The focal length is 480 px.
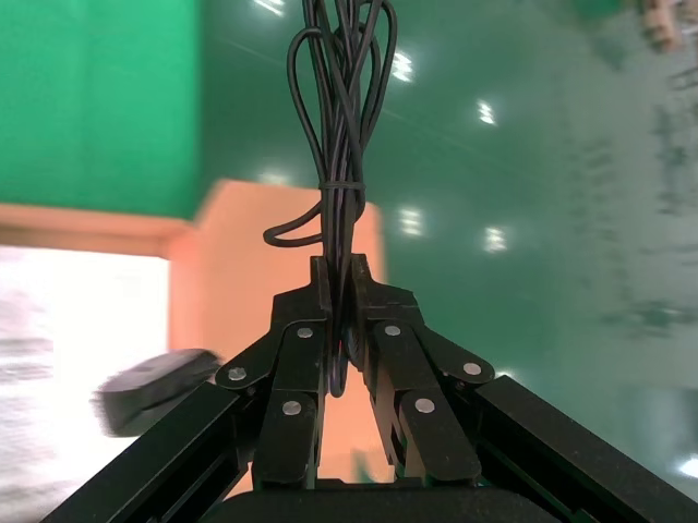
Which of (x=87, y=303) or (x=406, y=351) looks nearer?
(x=406, y=351)

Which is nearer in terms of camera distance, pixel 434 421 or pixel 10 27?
pixel 434 421

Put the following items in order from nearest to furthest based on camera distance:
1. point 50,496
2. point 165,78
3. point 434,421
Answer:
point 434,421, point 50,496, point 165,78

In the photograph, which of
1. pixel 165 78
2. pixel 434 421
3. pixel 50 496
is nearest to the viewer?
pixel 434 421

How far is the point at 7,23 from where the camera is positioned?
37.4cm

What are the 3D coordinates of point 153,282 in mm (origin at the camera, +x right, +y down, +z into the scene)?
(-183, 20, 429)

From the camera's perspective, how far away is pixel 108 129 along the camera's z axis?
1.383 ft

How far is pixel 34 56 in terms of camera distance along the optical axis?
0.385 meters

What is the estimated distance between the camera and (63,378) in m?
0.365

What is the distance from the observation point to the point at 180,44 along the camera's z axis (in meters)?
0.491

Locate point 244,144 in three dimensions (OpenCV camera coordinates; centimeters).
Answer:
(-12.0, -13.4, 53.9)

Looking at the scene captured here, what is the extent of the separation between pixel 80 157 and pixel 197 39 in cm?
20.0

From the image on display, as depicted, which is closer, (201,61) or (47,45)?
(47,45)

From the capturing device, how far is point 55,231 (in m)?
0.376

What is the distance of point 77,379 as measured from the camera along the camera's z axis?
1.222 ft

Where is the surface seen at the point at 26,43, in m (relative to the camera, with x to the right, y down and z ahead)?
(-0.275, -0.187, 0.382)

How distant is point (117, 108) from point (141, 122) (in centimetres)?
2.5

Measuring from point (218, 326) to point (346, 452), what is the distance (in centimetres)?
18.7

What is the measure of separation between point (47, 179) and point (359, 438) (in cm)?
38.3

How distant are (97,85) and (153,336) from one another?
0.777 feet

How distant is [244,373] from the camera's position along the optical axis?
0.330 feet

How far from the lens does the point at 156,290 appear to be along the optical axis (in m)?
0.429

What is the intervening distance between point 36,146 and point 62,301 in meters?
0.132
